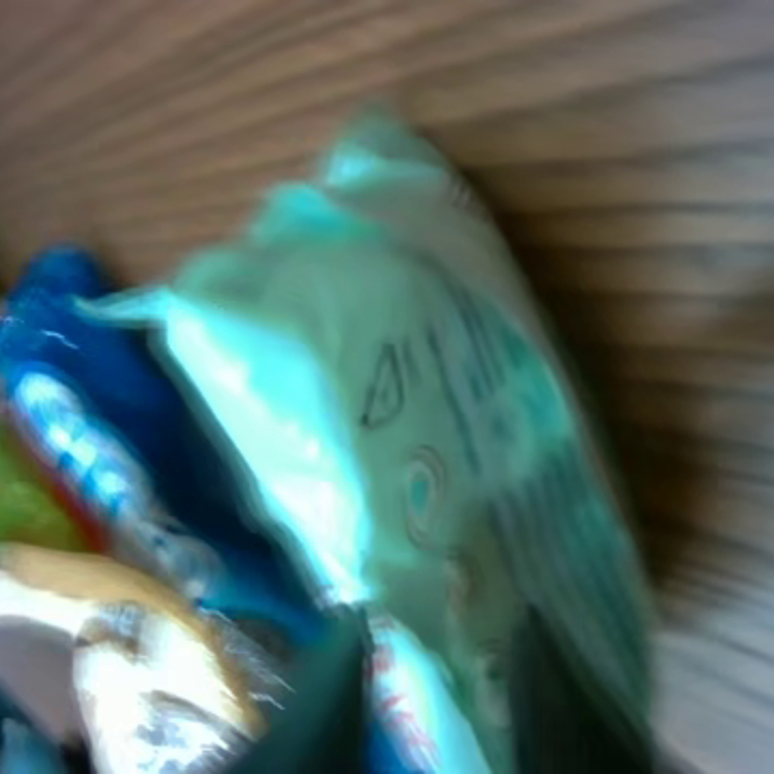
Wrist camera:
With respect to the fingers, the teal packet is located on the left.
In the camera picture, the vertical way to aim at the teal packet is up.
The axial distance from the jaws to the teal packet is 0.5 inches.
